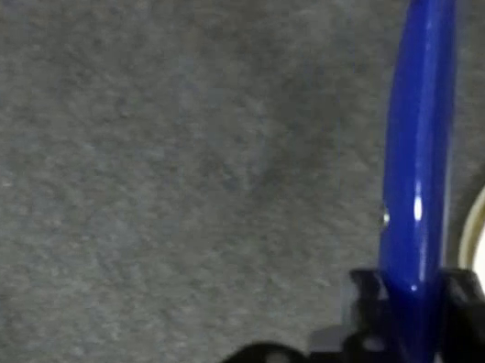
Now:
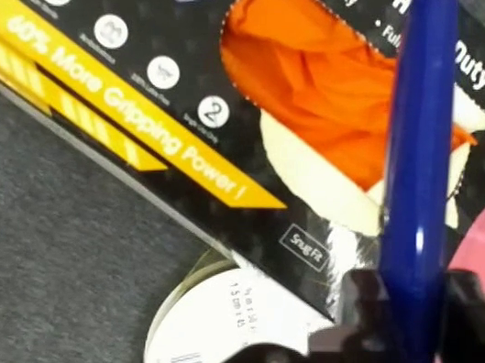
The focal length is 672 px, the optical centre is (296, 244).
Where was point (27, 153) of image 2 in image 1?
out of view
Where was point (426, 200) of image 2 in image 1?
moved
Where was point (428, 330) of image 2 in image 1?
on the gripper
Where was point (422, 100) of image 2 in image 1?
moved
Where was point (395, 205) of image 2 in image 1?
moved
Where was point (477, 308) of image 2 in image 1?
on the gripper
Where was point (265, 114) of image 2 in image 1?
out of view
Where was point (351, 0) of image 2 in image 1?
out of view
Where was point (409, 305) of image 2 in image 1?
on the gripper
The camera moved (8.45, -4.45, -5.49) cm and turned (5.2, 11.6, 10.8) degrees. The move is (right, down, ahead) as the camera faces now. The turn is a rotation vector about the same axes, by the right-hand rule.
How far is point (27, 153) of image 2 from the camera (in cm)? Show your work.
Match in image 1: out of view, so can't triangulate
Estimated depth ≈ 29.2 cm
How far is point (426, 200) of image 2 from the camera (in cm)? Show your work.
Match in image 1: it moved, so can't triangulate
Estimated depth ≈ 15.6 cm
